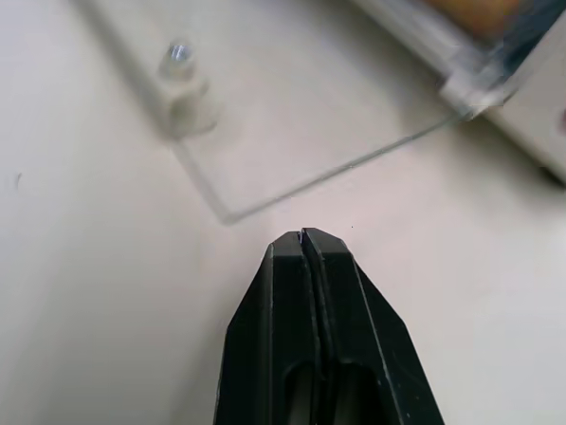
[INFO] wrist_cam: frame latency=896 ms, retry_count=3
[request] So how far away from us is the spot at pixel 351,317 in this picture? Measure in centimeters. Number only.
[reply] 6.3
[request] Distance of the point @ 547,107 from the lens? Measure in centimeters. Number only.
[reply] 15.6
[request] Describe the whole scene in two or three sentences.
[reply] A black gripper with its two fingers together points into the view from the bottom, over a plain whitish surface. Behind it is what looks like a clear sheet with a visible corner, with a small pale fitting on its left edge. At the top right there is a blurry pale object with some brown and dark parts.
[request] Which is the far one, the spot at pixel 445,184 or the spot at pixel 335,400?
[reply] spot at pixel 445,184
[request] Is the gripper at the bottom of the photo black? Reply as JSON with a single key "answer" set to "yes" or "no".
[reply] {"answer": "yes"}
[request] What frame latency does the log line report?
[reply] 896 ms
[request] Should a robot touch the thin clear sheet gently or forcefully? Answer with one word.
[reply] Gently
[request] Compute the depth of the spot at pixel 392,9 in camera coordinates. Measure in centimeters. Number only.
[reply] 18.1
